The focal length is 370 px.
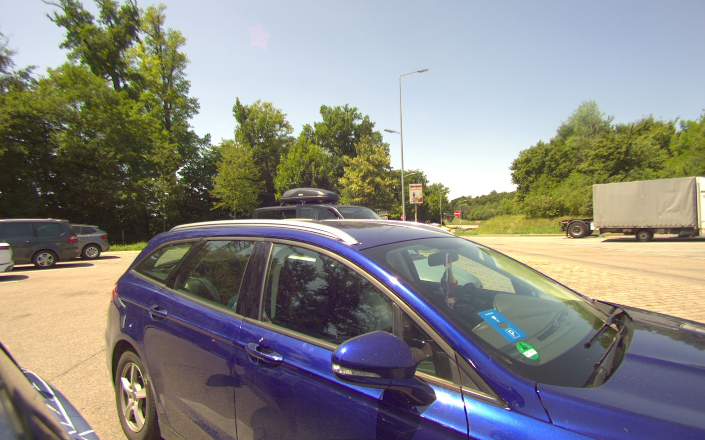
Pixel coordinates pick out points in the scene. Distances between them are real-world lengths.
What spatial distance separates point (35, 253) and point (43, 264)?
1.61 feet

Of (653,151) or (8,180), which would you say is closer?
(8,180)

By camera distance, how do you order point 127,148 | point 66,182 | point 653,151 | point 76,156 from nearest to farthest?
point 66,182, point 76,156, point 127,148, point 653,151

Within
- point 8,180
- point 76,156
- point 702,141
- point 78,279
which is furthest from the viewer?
point 702,141

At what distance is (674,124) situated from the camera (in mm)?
39618

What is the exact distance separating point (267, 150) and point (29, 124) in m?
27.9

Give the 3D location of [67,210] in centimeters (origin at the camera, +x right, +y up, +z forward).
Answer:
(-1975, 57, 2584)

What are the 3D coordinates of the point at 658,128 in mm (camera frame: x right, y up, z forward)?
(32813, 9287, 38620)

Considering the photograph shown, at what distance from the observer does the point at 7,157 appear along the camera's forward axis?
20903 millimetres

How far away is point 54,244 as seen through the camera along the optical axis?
12.8 meters

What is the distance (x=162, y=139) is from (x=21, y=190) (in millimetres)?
11524

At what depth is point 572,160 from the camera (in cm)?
4672

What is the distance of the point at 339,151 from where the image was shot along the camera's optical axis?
232ft

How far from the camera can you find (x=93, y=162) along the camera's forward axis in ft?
91.0

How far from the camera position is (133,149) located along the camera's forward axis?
26.7 metres

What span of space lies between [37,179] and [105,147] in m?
4.50

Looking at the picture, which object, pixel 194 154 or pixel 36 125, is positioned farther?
pixel 194 154

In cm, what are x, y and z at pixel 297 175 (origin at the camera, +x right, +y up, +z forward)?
(-462, 398, 3456)

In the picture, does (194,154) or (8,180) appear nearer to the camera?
(8,180)

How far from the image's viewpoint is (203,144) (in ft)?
141

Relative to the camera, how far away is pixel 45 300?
743 centimetres

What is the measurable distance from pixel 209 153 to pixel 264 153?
9.31 m

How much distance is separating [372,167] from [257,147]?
24.9 metres
